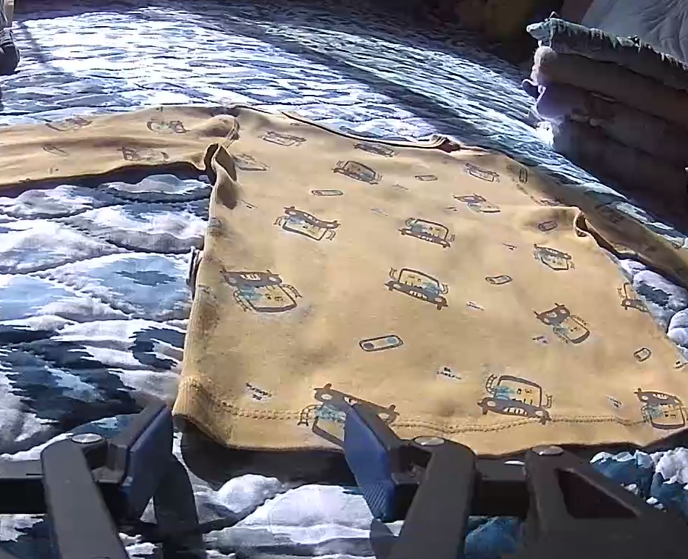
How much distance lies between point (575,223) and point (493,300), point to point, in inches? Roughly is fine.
From point (575,223) to point (493,300) it is 6in.

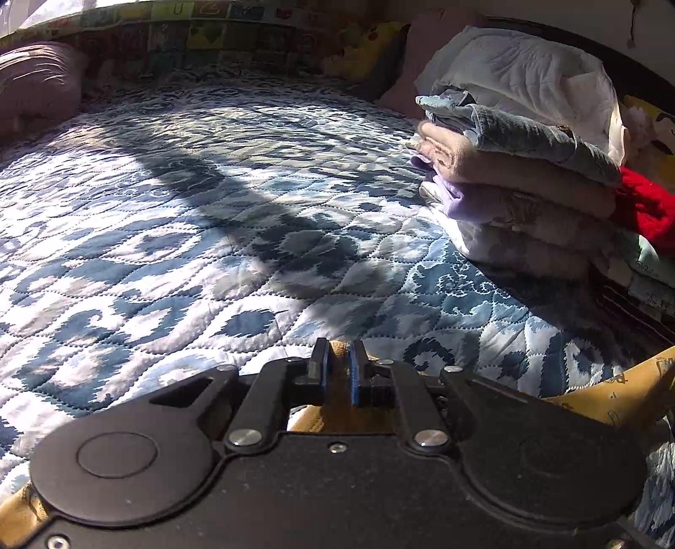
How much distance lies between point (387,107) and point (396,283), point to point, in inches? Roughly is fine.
From point (387,107) to point (396,283) it is 41in.

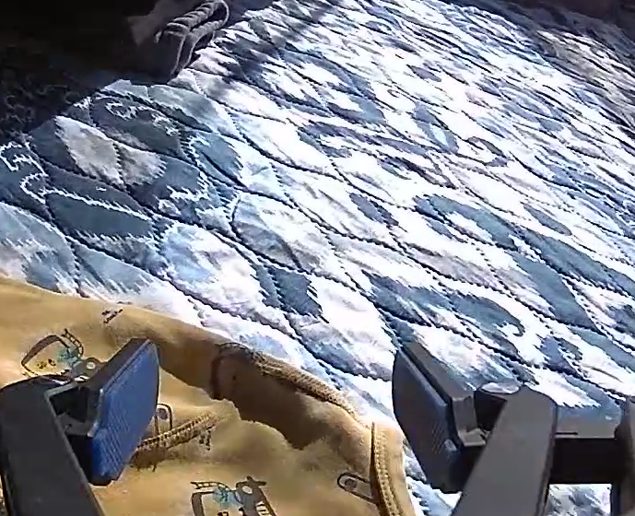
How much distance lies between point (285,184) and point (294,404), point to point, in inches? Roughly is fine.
From point (285,184) to point (294,404) it is 6in.

